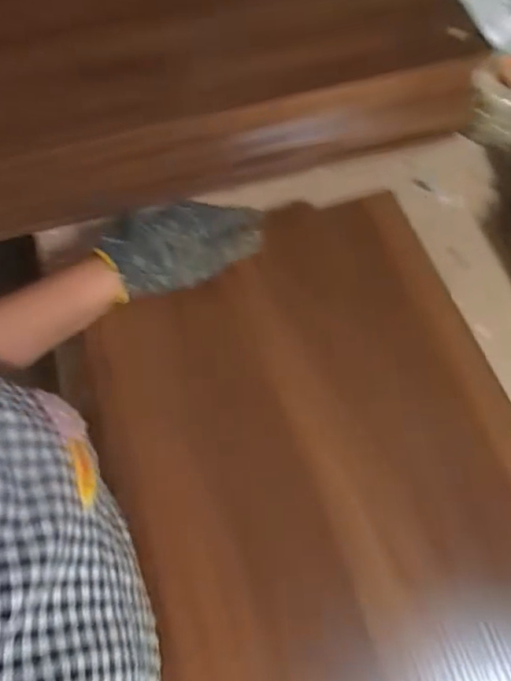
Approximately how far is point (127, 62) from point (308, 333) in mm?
365

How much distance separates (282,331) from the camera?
1.774 ft

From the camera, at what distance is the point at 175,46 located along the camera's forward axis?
0.579 m

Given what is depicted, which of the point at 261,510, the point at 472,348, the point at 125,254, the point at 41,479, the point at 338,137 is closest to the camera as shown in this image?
the point at 41,479

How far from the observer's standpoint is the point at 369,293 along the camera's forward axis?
1.679 feet

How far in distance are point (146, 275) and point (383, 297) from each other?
216mm

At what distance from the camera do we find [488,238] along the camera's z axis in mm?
693

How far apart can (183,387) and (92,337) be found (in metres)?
0.101

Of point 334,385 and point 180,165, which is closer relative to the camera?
point 334,385

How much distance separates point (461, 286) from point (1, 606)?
1.901 ft

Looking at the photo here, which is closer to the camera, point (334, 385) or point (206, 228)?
point (206, 228)

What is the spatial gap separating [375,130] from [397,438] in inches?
14.40

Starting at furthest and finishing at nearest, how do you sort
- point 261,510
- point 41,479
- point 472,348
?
point 261,510 → point 472,348 → point 41,479

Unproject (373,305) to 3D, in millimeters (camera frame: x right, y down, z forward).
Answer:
(108, -36, 516)

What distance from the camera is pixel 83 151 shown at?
0.560 m

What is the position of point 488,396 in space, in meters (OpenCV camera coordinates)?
(0.203, 0.044, 0.507)

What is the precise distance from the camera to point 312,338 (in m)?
0.540

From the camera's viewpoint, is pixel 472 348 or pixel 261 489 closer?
pixel 472 348

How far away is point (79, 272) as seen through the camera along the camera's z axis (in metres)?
0.451

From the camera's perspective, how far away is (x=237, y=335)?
0.544 metres

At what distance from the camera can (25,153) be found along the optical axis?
0.555 metres

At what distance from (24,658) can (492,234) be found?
2.121 feet

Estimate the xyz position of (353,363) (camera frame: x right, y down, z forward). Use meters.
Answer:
(0.091, 0.017, 0.540)
